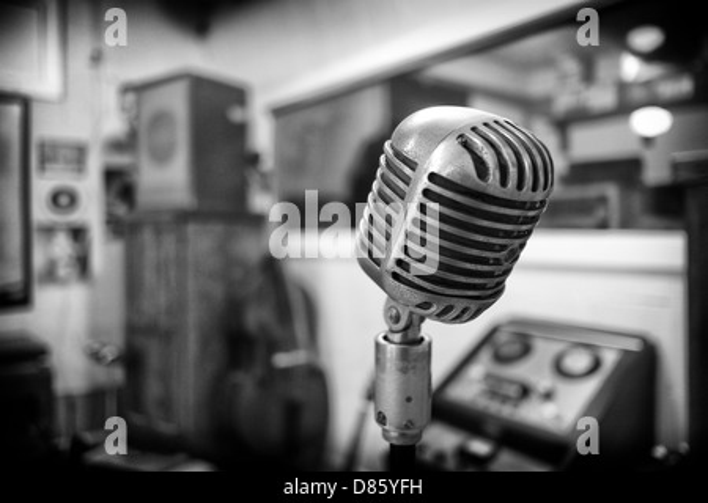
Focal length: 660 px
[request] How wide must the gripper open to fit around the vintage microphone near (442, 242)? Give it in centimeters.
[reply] About 7.9 centimeters
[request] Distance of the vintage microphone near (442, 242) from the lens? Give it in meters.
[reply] About 0.323 meters
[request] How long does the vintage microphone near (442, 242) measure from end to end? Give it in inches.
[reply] About 7.3 inches
